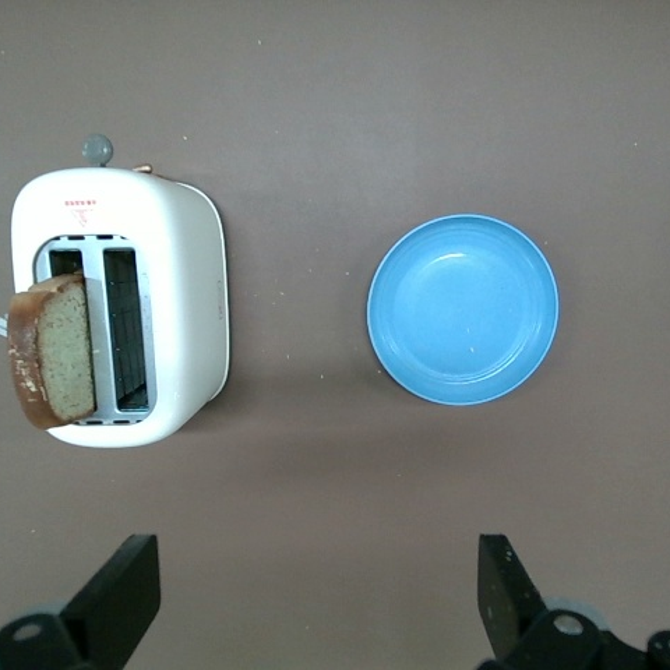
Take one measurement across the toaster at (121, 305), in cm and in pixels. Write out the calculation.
Physical span ≈ 21.5 cm
Edge pixels: (114, 169), (129, 445)
Span in pixels = √((129 - 114)² + (445 - 169)²) = 276 px
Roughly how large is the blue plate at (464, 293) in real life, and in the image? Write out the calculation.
Physical span ≈ 19.8 cm
Edge pixels: (367, 309), (557, 309)
Span in pixels = 557 - 367 = 190 px
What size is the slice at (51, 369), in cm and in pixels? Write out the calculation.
Physical span ≈ 10.4 cm
Edge pixels: (43, 280), (57, 426)
Span in pixels = √((57 - 43)² + (426 - 280)²) = 147 px
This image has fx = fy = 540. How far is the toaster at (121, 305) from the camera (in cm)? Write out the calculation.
Distance = focal length · physical span / span in pixels = 540 · 21.5 / 276 = 42.1 cm
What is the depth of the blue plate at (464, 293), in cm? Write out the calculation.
Distance = focal length · physical span / span in pixels = 540 · 19.8 / 190 = 56.3 cm
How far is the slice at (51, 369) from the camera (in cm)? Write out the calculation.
Distance = focal length · physical span / span in pixels = 540 · 10.4 / 147 = 38.2 cm
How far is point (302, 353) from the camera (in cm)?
58.8
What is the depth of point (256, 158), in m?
0.554
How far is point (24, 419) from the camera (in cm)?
59.8
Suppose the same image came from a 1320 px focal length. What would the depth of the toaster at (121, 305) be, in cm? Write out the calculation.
Distance = focal length · physical span / span in pixels = 1320 · 21.5 / 276 = 102.8 cm
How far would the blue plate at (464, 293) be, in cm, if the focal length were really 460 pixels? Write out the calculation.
Distance = focal length · physical span / span in pixels = 460 · 19.8 / 190 = 47.9 cm
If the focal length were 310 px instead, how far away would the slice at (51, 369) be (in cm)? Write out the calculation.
Distance = focal length · physical span / span in pixels = 310 · 10.4 / 147 = 21.9 cm
